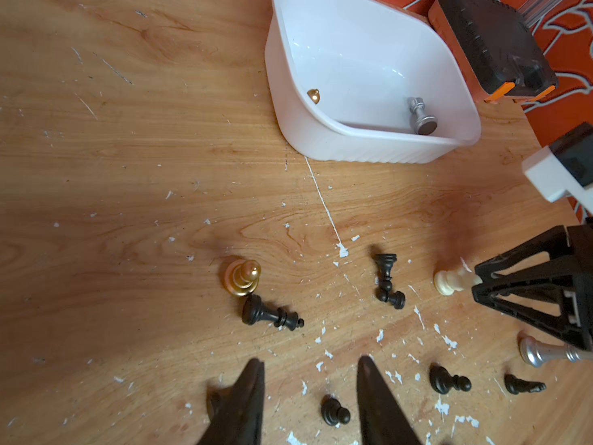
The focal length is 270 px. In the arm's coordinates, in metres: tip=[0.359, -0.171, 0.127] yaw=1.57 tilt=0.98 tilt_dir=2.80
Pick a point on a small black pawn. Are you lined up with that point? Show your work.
Small black pawn: at (333, 411)
Spot straight below the gripper: (237, 359)
Gap right in the picture ~ 0.070 m
Gap up in the picture ~ -0.031 m
Picture right, in the arm's axes = (cos(yaw), sin(yaw)) = (cos(1.57), sin(1.57)) = (0.001, 1.000)
Picture up, in the arm's axes = (-sin(yaw), cos(yaw)) = (-1.000, 0.001)
Move = gap right * picture right + gap up * picture up = 0.070 * (0.001, 1.000) + (-0.031) * (-1.000, 0.001) = (0.031, 0.070) m
Goal = tip + move = (0.359, -0.171) + (0.031, 0.070) = (0.390, -0.101) m
Length of the move = sqrt(0.031**2 + 0.070**2) = 0.077 m
Lined up (within 0.02 m)? 0.077 >= 0.02, so no
